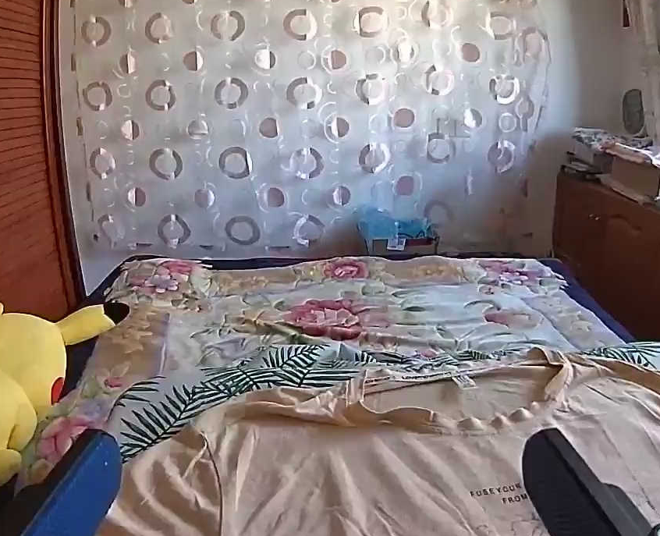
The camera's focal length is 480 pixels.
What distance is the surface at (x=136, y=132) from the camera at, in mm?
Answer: Roughly 1999 mm from the viewpoint.
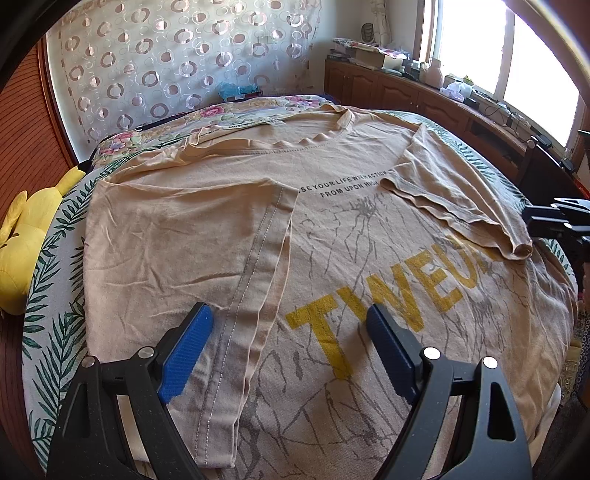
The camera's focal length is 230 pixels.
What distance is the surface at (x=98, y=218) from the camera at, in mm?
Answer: Roughly 160 mm from the viewpoint.
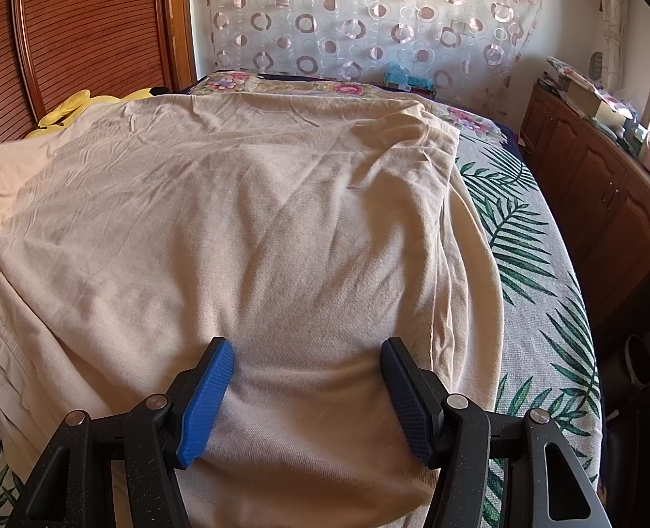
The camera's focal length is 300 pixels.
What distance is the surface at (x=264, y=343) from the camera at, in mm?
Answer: Roughly 112 mm from the viewpoint.
